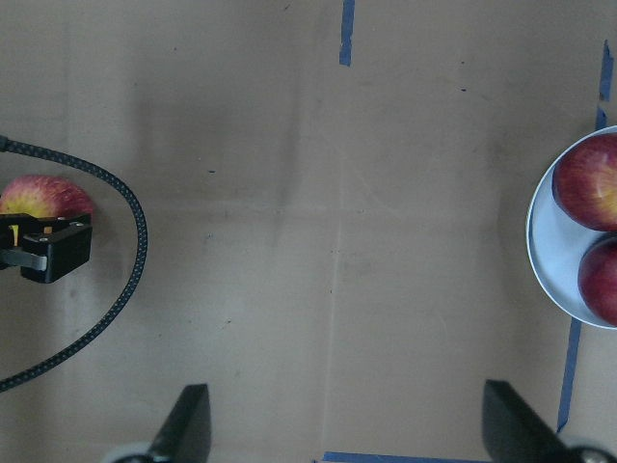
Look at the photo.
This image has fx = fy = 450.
Query: Would shifting the gripper to the right, as the camera sees it, shrink its sideways misalignment with the dark apple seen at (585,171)?
Result: yes
Query: Should the gripper head right in the camera's view if it wants to get sideways closer to the dark apple?
Result: yes
Query: Which thirds line could the plate seen at (557,241) reach without crossing the centre of the frame: right or left?
Result: right
